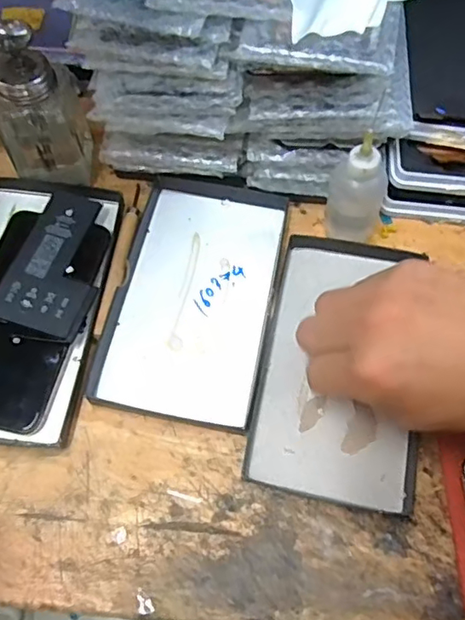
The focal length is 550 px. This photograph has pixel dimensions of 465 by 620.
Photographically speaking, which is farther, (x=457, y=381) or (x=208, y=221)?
(x=208, y=221)

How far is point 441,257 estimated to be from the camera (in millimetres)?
401

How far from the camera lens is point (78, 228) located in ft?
1.285

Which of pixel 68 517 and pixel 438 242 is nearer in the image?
pixel 68 517

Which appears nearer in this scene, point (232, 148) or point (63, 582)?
point (63, 582)

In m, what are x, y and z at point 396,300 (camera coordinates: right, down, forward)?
(0.083, -0.005, 0.282)

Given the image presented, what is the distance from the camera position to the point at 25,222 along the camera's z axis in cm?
39.7

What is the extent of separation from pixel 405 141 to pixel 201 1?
173mm

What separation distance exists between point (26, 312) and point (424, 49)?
0.362 meters

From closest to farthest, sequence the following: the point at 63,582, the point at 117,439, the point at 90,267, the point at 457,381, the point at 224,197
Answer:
the point at 457,381 → the point at 63,582 → the point at 117,439 → the point at 90,267 → the point at 224,197

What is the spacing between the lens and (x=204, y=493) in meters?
0.330

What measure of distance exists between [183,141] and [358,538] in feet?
0.927

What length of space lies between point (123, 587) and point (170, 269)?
0.660ft

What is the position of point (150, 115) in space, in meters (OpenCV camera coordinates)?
(-0.054, -0.128, 0.359)

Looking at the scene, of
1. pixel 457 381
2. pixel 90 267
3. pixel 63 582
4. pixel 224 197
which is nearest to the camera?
pixel 457 381

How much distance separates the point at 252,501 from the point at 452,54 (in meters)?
0.364

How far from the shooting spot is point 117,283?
381 millimetres

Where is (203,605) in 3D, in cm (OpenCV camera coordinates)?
(-1.6, 16.1, 30.4)

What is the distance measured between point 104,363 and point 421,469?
20.8cm

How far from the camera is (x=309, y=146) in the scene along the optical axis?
0.380m

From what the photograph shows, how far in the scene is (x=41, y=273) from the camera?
0.373m

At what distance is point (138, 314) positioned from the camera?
1.238 feet

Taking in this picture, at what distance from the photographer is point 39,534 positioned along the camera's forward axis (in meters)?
0.318
